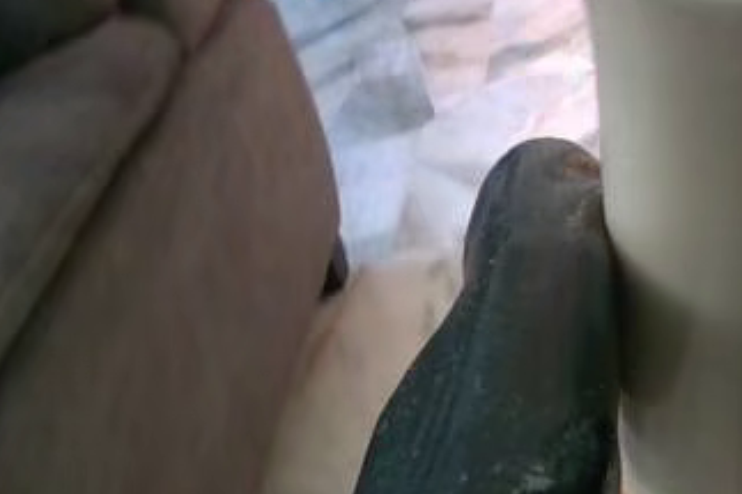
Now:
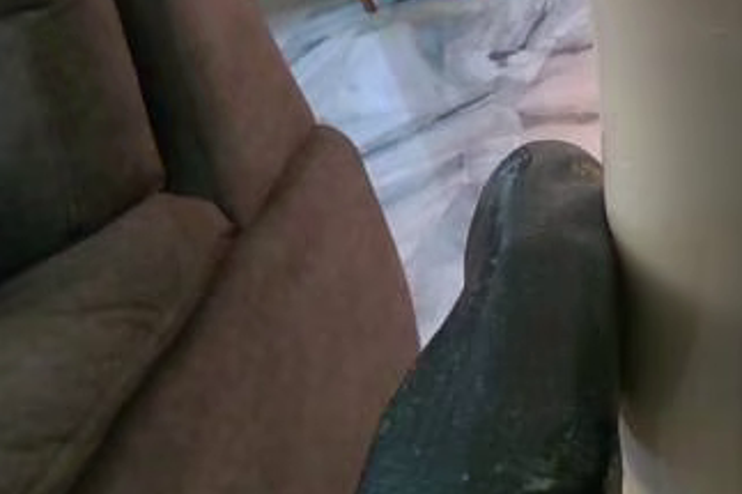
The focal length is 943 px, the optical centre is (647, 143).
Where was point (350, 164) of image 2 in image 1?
[270, 19]
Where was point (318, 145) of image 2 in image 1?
[241, 0]
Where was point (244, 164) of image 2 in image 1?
[187, 0]
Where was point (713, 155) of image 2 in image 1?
moved
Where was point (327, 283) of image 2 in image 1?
[264, 106]
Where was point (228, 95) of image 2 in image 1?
out of view
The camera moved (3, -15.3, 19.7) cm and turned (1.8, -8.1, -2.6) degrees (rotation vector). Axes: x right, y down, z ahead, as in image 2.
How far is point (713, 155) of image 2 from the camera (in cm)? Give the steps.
In image 1: it moved, so can't triangulate
Depth ≈ 7.0 cm
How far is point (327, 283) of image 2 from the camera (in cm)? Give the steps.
In image 1: (264, 106)
Lens distortion: small
Without the rotation = (264, 106) rotated by (-1.8, 8.1, 2.6) degrees = (413, 123)
Parallax in y = 123 - 283 = -160 px
Pixels from centre = 123 - 143 = -20 px
Depth = (focal length * move down - pixels from centre * move ahead) / parallax = (943 * (-15.3) - (-20) * 19.7) / (-160) = (-14427.9 - (-394)) / (-160) = -14033.9 / (-160) = 87.7 cm
